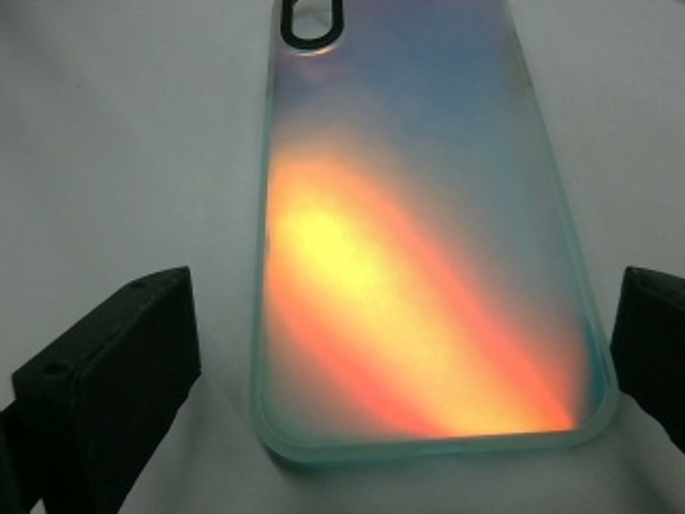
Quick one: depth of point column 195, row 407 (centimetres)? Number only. 10.1
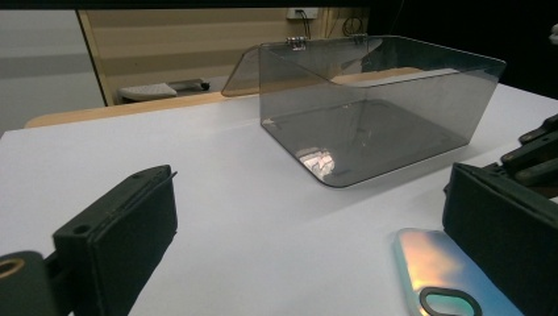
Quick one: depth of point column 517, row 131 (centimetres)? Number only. 38.9
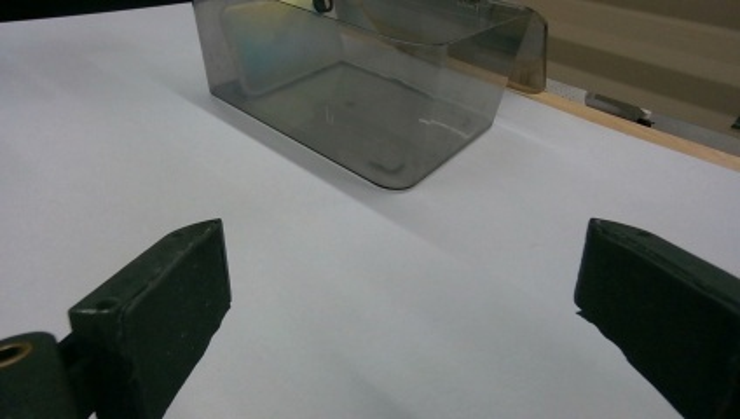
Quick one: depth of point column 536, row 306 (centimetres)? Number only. 19.9
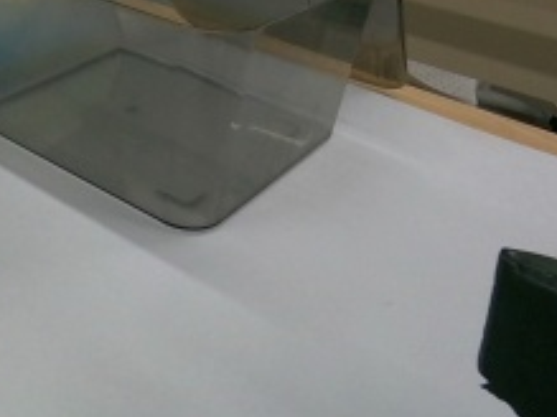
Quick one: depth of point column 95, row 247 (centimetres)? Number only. 24.4
